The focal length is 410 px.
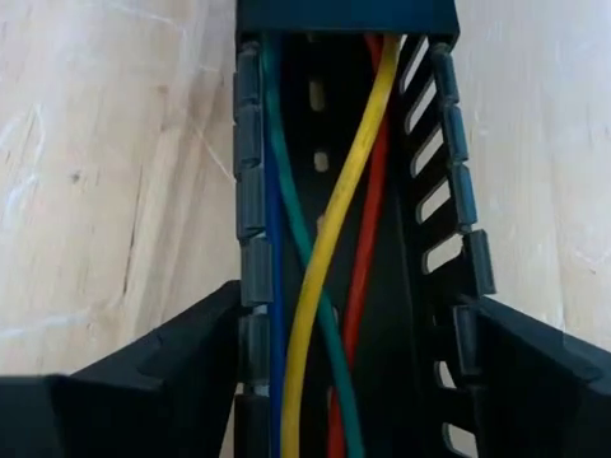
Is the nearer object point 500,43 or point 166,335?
point 166,335

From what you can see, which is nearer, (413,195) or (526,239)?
(413,195)

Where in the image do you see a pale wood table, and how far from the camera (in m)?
[37, 191], 0.126 m

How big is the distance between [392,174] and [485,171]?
0.04 meters

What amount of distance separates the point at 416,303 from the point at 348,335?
0.065 ft

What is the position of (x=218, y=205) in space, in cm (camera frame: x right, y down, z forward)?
(-2.8, -0.7, 13.0)

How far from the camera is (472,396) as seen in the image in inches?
3.10

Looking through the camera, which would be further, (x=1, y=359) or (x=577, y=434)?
(x=1, y=359)

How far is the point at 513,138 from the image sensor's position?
14.6 centimetres

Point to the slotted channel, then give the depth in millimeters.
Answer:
(458, 205), 89 millimeters

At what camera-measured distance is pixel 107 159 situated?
13.2cm

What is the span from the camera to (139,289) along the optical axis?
0.394ft

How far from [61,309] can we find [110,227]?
0.090 ft

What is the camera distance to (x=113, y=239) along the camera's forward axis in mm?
124

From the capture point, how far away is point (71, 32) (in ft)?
0.47

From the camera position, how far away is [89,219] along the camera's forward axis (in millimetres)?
125

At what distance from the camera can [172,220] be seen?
12.7 cm

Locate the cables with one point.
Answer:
(331,216)

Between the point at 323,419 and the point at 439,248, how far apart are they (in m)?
0.06

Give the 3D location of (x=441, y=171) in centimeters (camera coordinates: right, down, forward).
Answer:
(3.1, -1.3, 9.6)
